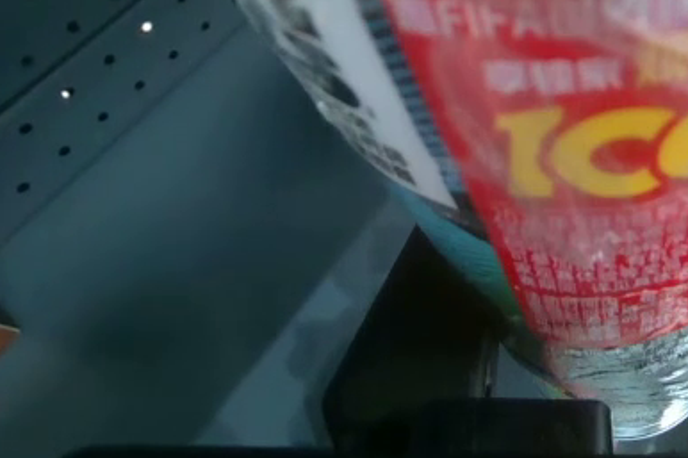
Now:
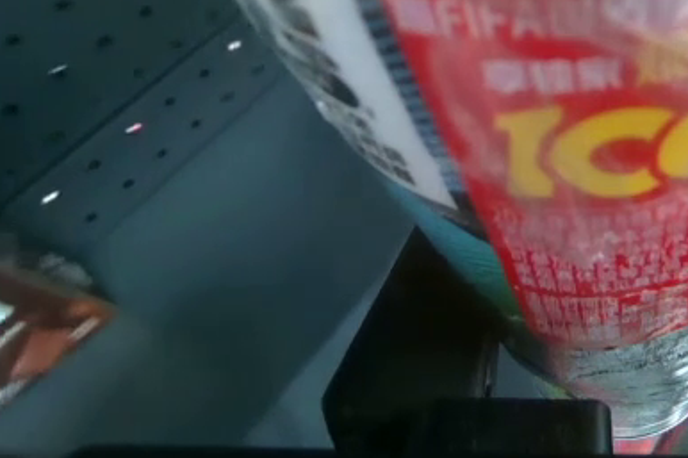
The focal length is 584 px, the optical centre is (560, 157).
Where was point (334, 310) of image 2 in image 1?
[271, 317]
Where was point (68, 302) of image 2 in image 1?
out of view
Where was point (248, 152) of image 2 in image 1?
[166, 147]
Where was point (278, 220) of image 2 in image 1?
[204, 221]
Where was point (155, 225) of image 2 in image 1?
[61, 233]
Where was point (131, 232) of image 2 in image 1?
[31, 242]
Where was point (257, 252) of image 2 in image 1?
[182, 257]
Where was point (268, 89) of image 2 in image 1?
[185, 77]
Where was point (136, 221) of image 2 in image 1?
[37, 230]
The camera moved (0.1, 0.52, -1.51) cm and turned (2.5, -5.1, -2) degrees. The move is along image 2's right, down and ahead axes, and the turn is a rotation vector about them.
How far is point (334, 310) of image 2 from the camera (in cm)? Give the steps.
In image 1: (271, 317)
Lens distortion: small
With the camera's turn undone = (271, 317) rotated by (-2.5, 5.1, 2) degrees = (324, 329)
Disparity in y = 329 - 310 = 19 px
Pixels from centre = 329 - 157 = 172 px
Depth = (focal length × move down - pixels from centre × move ahead) / disparity = (584 × 0.52 - 172 × (-1.51)) / 19 = (303.68 - (-259.72)) / 19 = 563.4 / 19 = 29.7 cm
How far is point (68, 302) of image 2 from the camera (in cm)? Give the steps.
In image 1: out of view, so can't triangulate
Depth ≈ 28.9 cm
